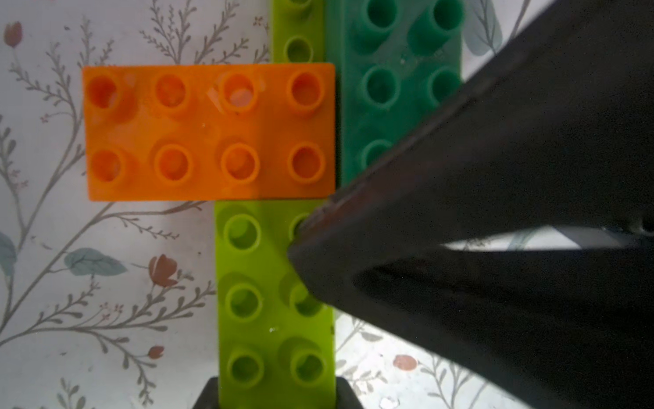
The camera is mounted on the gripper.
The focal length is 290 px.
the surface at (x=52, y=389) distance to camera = 94 mm
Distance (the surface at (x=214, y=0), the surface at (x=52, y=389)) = 149 mm
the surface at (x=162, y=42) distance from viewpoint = 100 mm
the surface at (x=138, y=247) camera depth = 99 mm
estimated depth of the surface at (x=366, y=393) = 115 mm
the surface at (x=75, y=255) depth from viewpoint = 95 mm
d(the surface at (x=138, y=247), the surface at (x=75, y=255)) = 24 mm
